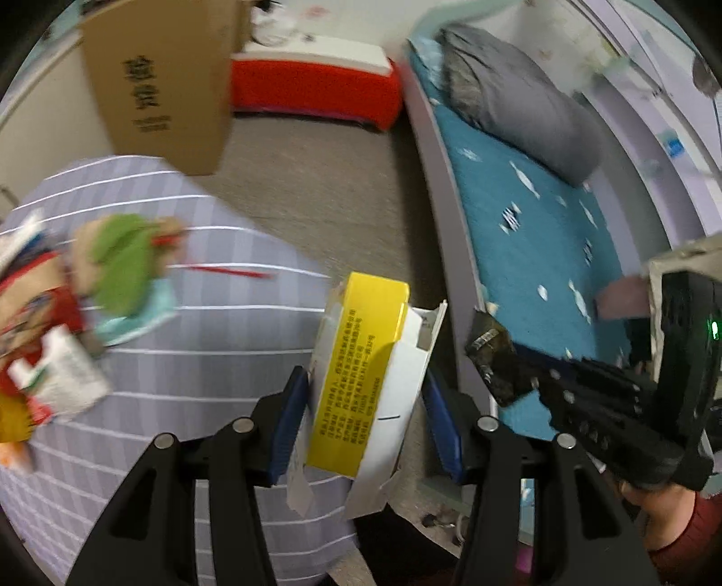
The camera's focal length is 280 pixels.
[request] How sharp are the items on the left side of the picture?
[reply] Blurry and out of focus.
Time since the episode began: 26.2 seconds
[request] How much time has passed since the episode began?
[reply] 26.2 seconds
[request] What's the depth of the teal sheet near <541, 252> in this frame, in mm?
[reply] 758
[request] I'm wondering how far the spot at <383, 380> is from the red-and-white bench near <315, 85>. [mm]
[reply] 1279
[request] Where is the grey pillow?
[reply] The grey pillow is on the bed with the teal sheet.
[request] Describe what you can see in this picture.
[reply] Your gripper holds a torn yellow-and-white carton beside a striped grey surface with assorted items, with a bed, a cardboard box and a second black gripper also in view.
